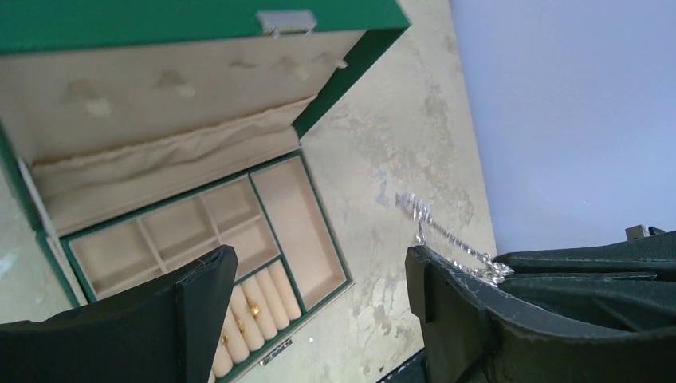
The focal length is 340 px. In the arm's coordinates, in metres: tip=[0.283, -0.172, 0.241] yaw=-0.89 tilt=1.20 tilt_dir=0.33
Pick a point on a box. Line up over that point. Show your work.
Box: pixel (165, 97)
Going straight down, the gripper lands at: (169, 265)
Error right in the image ≈ -0.055 m
Error up in the image ≈ 0.087 m
Image right, in the arm's axes = (cos(yaw), sin(yaw)) = (cos(-0.89), sin(-0.89)) = (0.629, -0.777)
Image up, in the arm's axes = (-sin(yaw), cos(yaw)) = (0.777, 0.629)
Move = error right × image right + error up × image up = -0.055 × (0.629, -0.777) + 0.087 × (0.777, 0.629) = (0.033, 0.097) m
New position = tip + move = (0.283, -0.172) + (0.033, 0.097) = (0.316, -0.075) m
Length of the move = √(0.033² + 0.097²) = 0.102 m
Lined up before the move (within 0.02 m)? 0.102 ≥ 0.02, so no
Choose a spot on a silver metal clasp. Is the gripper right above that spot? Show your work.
Silver metal clasp: pixel (280, 21)
Going straight down, the gripper lands at: (169, 265)
Error right in the image ≈ -0.028 m (measured in the arm's xy plane; from this camera angle, the point appears right of the landing spot)
Error up in the image ≈ 0.102 m
Image right, in the arm's axes = (cos(yaw), sin(yaw)) = (cos(-0.89), sin(-0.89)) = (0.629, -0.777)
Image up, in the arm's axes = (-sin(yaw), cos(yaw)) = (0.777, 0.629)
Move = error right × image right + error up × image up = -0.028 × (0.629, -0.777) + 0.102 × (0.777, 0.629) = (0.062, 0.086) m
New position = tip + move = (0.283, -0.172) + (0.062, 0.086) = (0.345, -0.086) m
Length of the move = √(0.062² + 0.086²) = 0.106 m
Lined up (within 0.02 m)? 0.106 ≥ 0.02, so no
